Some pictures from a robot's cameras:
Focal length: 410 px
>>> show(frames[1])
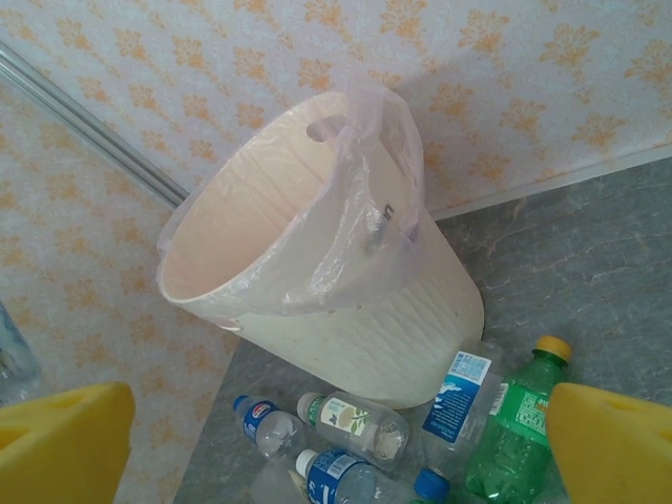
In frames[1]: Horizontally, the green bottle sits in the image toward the right.
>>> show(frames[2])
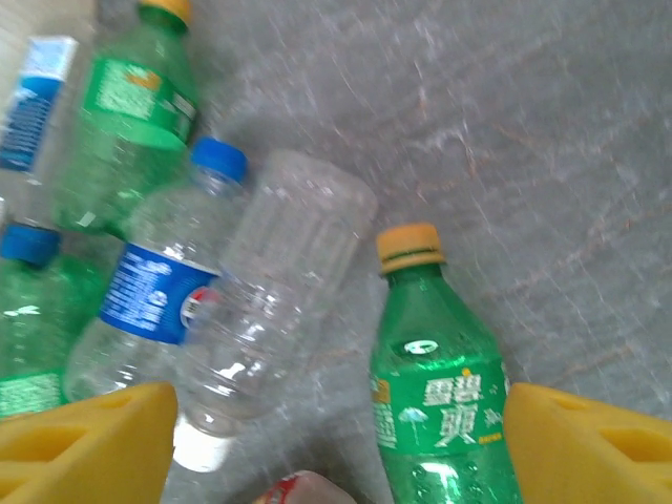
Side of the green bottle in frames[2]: right.
